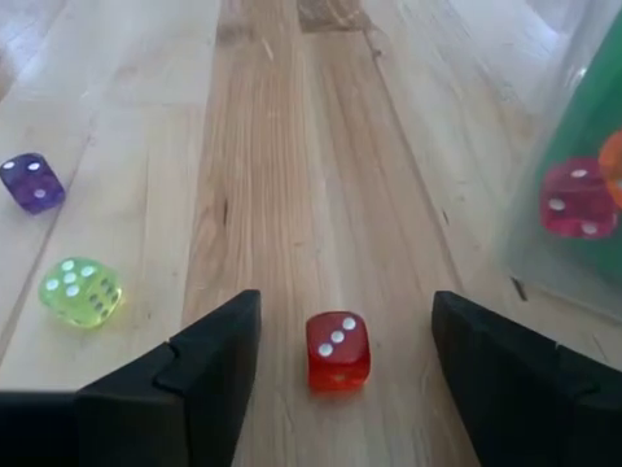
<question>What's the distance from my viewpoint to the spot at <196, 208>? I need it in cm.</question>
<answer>13.9</answer>
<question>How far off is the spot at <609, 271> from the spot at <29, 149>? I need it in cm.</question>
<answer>19.3</answer>
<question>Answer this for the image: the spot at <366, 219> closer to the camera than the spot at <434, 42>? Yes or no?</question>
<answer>yes</answer>
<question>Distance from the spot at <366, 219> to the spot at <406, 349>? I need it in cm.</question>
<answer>4.4</answer>
